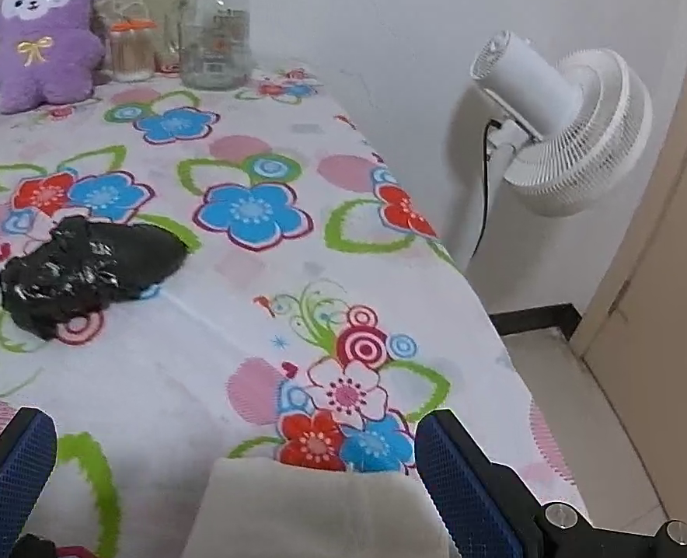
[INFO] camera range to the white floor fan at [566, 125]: 617 millimetres.
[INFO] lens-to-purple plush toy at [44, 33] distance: 411 millimetres.
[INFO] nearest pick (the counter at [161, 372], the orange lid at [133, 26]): The counter.
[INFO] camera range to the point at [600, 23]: 741 millimetres.
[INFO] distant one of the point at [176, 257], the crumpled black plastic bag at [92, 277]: The point at [176, 257].
